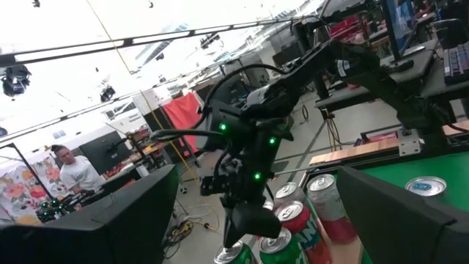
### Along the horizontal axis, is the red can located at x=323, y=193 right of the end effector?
yes

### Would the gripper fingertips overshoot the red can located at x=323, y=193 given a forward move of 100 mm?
no

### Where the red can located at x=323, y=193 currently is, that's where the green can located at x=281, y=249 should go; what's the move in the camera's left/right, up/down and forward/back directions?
right: 94 mm, up: 59 mm, forward: 87 mm

